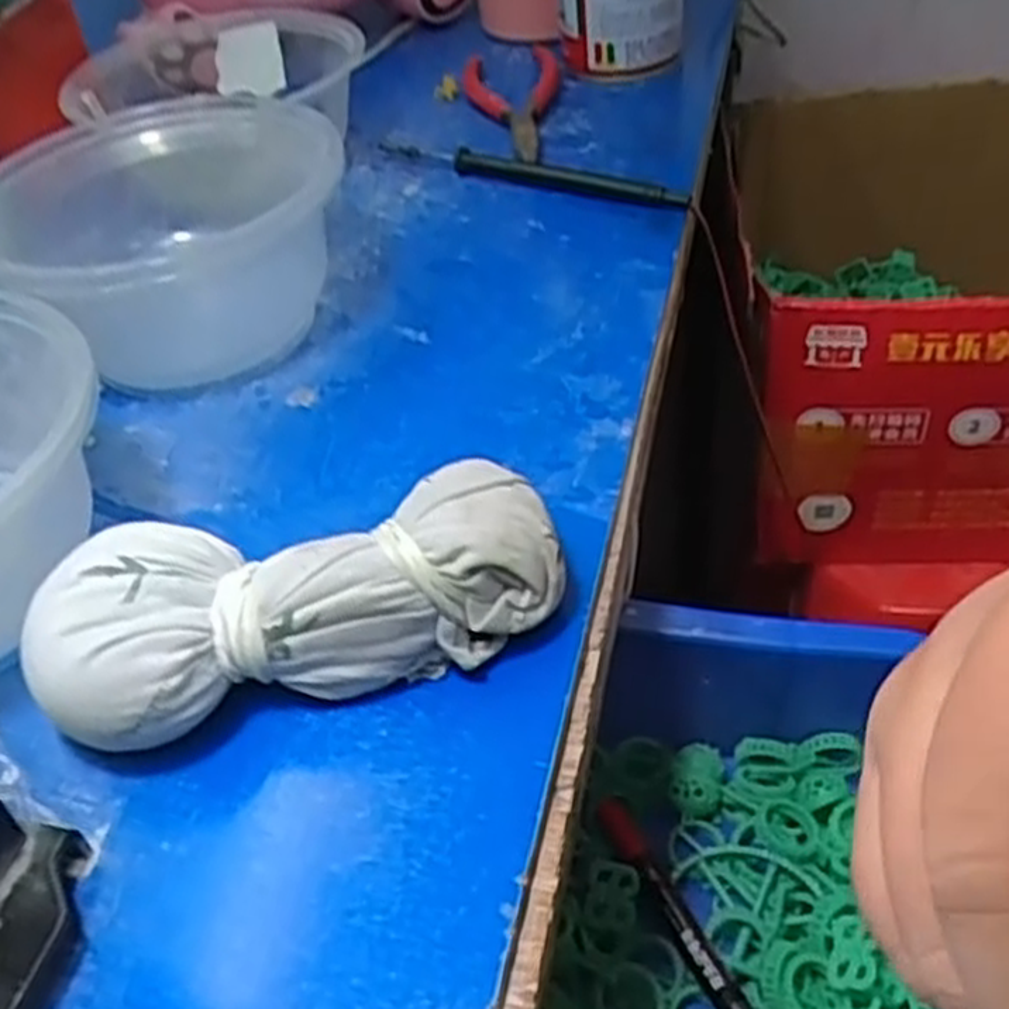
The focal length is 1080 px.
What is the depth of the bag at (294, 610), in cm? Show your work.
Opposite edges: (20, 669), (558, 535)
Physical size parallel to the image plane: about 14.5 cm
Size in the image = sqrt((558 - 20)^2 + (669 - 535)^2) = 554 px
Distance from the camera = focal length * physical size / size in the image = 1080 * 14.5 / 554 = 28.3 cm
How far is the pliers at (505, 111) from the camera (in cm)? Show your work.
Opposite edges: (534, 45), (534, 163)
Physical size parallel to the image plane: about 6.0 cm
Size in the image = 163 - 45 = 118 px
Distance from the camera = focal length * physical size / size in the image = 1080 * 6.0 / 118 = 54.9 cm
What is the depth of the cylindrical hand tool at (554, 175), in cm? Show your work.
Opposite edges: (378, 147), (691, 199)
Physical size parallel to the image plane: about 14.4 cm
Size in the image = sqrt((691 - 378)^2 + (199 - 147)^2) = 317 px
Distance from the camera = focal length * physical size / size in the image = 1080 * 14.4 / 317 = 49.1 cm
